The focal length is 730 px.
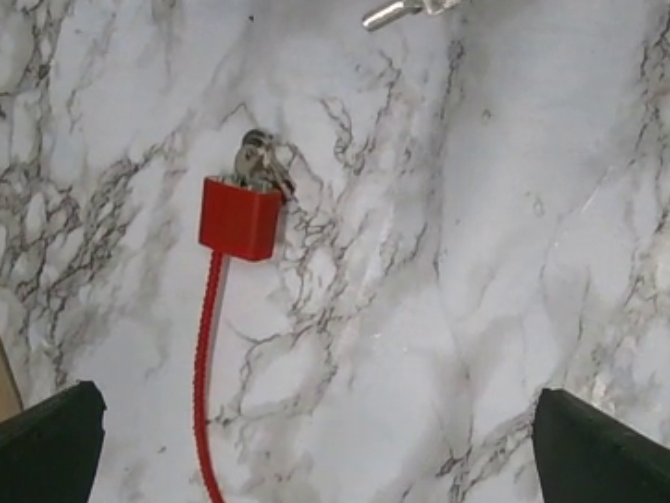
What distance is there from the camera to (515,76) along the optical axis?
298mm

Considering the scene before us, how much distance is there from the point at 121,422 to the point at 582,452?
0.31 metres

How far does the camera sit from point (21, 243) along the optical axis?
14.53 inches

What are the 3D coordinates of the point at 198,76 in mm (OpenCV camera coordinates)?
(-60, -76, 329)

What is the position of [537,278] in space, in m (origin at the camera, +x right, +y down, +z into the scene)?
(0.088, 0.012, 0.313)

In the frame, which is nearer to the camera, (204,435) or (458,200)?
(458,200)

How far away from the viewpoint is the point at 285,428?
358mm

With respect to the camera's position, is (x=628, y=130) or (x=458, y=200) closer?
(x=628, y=130)

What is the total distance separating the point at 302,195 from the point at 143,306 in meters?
0.10

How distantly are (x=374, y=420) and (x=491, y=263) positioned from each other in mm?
95

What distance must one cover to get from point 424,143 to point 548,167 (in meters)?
0.05

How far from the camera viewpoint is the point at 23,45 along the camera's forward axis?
0.34 meters

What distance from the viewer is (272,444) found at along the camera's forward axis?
0.36m

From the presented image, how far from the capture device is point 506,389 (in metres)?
0.33

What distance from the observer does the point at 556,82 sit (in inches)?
11.62

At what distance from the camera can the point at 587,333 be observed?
1.027 feet

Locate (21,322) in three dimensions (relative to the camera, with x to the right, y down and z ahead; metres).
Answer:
(-0.164, 0.038, 0.380)

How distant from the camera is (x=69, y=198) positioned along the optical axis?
35.7 cm

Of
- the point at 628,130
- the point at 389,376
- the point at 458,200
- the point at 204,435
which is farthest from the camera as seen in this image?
the point at 204,435

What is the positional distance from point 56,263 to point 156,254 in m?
0.06

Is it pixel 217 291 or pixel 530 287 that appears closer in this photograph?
pixel 530 287

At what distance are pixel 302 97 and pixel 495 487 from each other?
0.20m

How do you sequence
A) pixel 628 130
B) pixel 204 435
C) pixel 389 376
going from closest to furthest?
pixel 628 130, pixel 389 376, pixel 204 435
